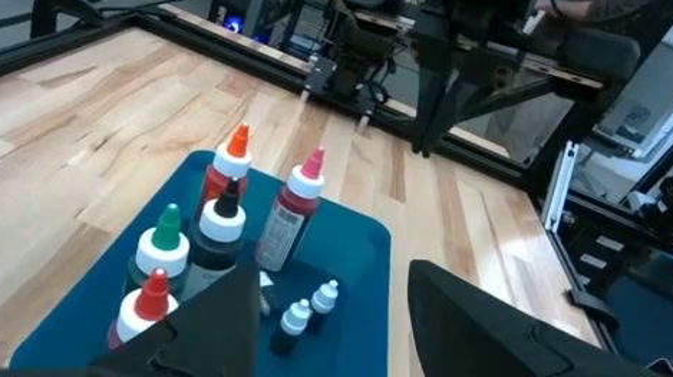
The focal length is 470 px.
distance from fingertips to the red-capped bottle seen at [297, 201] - 26.1 centimetres
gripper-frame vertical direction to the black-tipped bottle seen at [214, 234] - down
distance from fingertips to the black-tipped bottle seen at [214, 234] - 19.3 centimetres
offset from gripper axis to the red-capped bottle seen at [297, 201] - left: 1.0 centimetres; down: 6.9 centimetres
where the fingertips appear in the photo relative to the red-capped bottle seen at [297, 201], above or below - below
